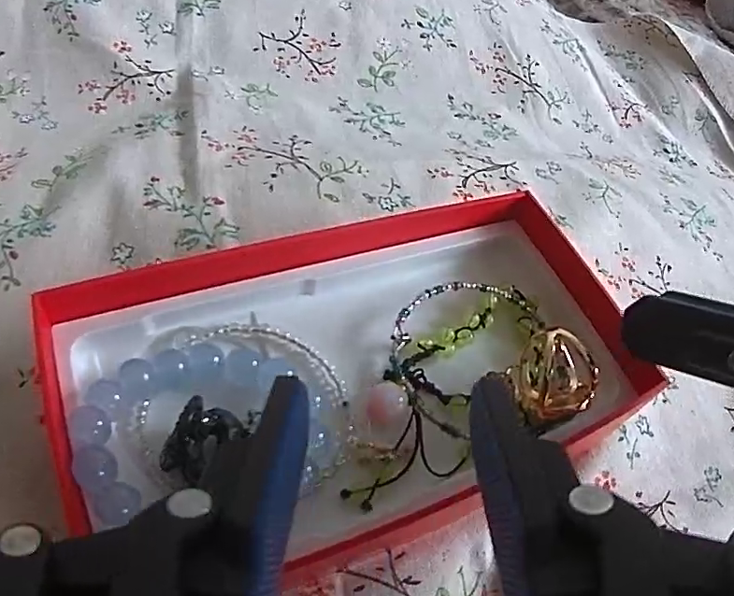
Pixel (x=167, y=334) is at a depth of 6.7 in.
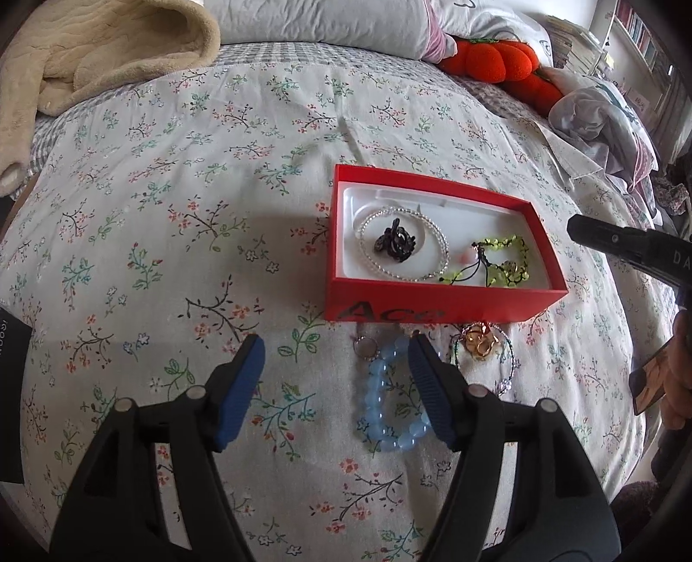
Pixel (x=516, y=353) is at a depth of 7.0 in.
